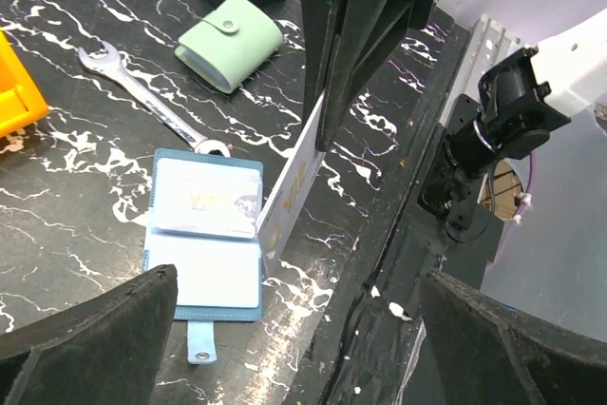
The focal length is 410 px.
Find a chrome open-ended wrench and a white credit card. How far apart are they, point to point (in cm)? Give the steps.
Chrome open-ended wrench: pixel (104, 66), depth ≈ 40.4 cm
White credit card: pixel (281, 210), depth ≈ 18.4 cm
Difference across the image ≈ 24.0 cm
Depth difference = 40.4 − 18.4 = 22.0 cm
Distance = √(difference across the image² + depth difference²) = √(24.0² + 22.0²) = 32.6 cm
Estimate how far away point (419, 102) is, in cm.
54.1
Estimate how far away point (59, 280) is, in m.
0.33
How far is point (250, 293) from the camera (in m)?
0.36
